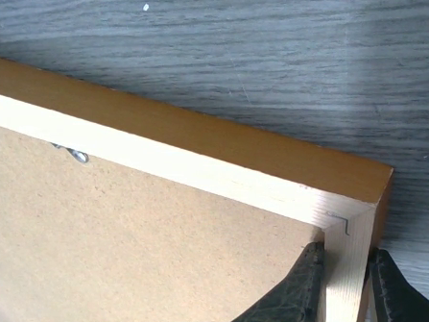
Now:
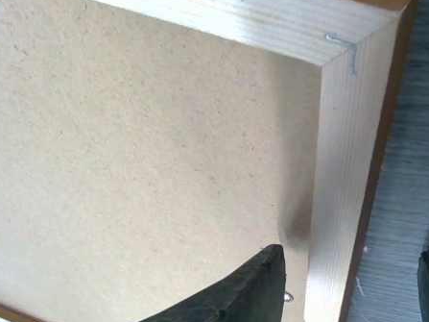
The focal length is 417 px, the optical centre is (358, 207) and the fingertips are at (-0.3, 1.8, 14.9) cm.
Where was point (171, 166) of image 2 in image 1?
[209, 271]
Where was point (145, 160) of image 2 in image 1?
[188, 265]
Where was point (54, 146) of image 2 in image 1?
[114, 250]
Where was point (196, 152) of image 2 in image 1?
[230, 263]
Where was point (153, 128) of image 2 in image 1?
[196, 245]
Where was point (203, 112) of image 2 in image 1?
[237, 239]
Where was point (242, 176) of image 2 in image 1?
[266, 281]
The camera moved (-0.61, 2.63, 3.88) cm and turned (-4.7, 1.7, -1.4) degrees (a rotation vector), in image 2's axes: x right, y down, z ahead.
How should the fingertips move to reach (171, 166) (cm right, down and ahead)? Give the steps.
Same point in image 1: (209, 271)
Lens distortion: small
Without the rotation = (209, 271) rotated by (4.7, -1.7, 1.4) degrees = (195, 233)
Parallax in y = 233 − 166 = 67 px
Pixels from centre = 233 − 207 = 26 px
Depth = (focal length × move down − pixels from centre × move ahead) ÷ parallax = (417 × 2.63 − 26 × 3.88) ÷ 67 = (1096.71 − 100.88) ÷ 67 = 995.83 ÷ 67 = 14.9 cm
Right of the camera = (x − centre x) × depth ÷ focal length = (171 − 358) × 14.9 ÷ 417 = -6.7 cm
Down from the camera = (y − centre y) × depth ÷ focal length = (166 − 207) × 14.9 ÷ 417 = -1.5 cm
Offset = (right, down, depth) − fingertips = (-6.7, -1.5, 14.9) − (-0.3, 1.8, 14.9) = (-6.4, -3.3, 0.0) cm
Between the fingers? no
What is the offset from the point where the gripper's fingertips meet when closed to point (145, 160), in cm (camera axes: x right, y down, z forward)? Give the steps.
Same point in image 1: (188, 265)
Lens distortion: small
Without the rotation = (188, 265) rotated by (4.7, -1.7, 1.4) degrees = (174, 227)
Parallax in y = 227 − 160 = 67 px
Pixels from centre = 227 − 207 = 20 px
Depth = (focal length × move down − pixels from centre × move ahead) ÷ parallax = (417 × 2.63 − 20 × 3.88) ÷ 67 = (1096.71 − 77.6) ÷ 67 = 1019.11 ÷ 67 = 15.2 cm
Right of the camera = (x − centre x) × depth ÷ focal length = (145 − 358) × 15.2 ÷ 417 = -7.8 cm
Down from the camera = (y − centre y) × depth ÷ focal length = (160 − 207) × 15.2 ÷ 417 = -1.7 cm
Offset = (right, down, depth) − fingertips = (-7.8, -1.7, 15.2) − (-0.3, 1.8, 14.9) = (-7.5, -3.5, 0.3) cm
Between the fingers? no
